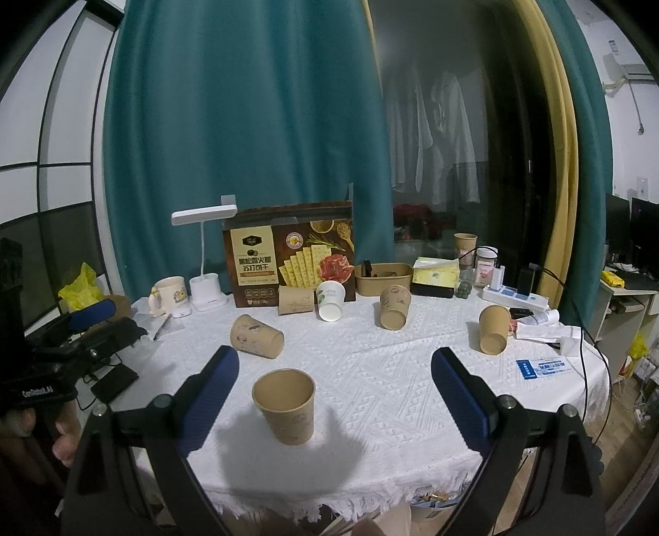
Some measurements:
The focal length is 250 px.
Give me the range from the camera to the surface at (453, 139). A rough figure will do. about 123 centimetres
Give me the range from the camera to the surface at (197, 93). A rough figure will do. about 53 centimetres
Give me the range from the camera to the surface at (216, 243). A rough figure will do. about 72 centimetres
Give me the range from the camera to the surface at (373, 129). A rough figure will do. about 57 centimetres
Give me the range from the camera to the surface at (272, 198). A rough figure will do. about 68 centimetres
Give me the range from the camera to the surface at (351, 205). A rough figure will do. about 59 centimetres
